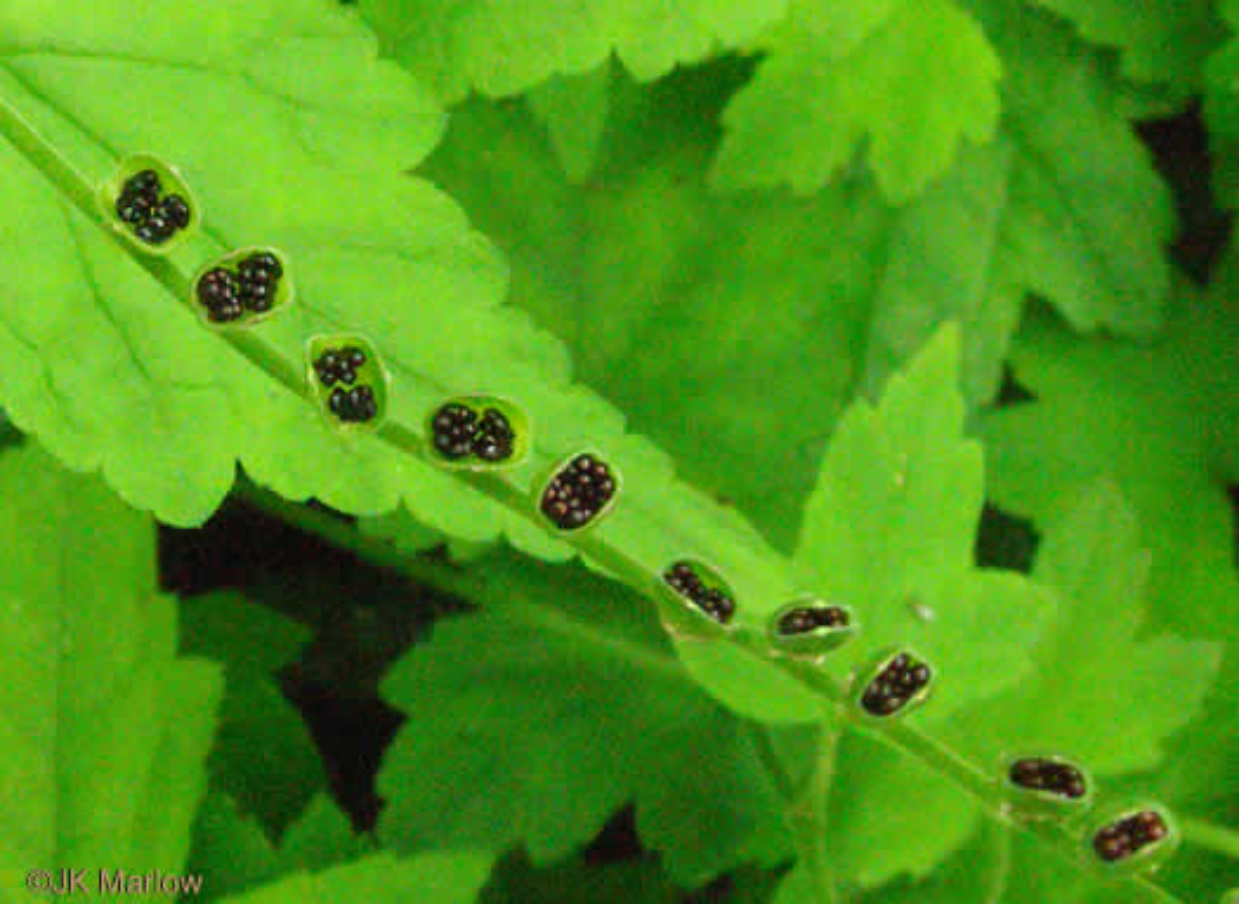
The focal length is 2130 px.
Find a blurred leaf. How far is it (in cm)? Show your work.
Pixel: (567, 732)
Edges: (388, 680), (775, 798)
Size in pixels = √((775 - 388)² + (798 - 680)²) = 405 px
Real size ≈ 2.4 cm
Distance = focal length · real size / size in pixels = 2130 · 2.4 / 405 = 12.6 cm
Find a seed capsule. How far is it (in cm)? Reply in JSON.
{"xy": [241, 289], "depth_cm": 8.8}
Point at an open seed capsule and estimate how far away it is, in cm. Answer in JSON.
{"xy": [149, 204], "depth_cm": 8.8}
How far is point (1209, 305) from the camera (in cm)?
14.3
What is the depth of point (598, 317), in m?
0.131
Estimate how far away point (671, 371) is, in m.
0.130
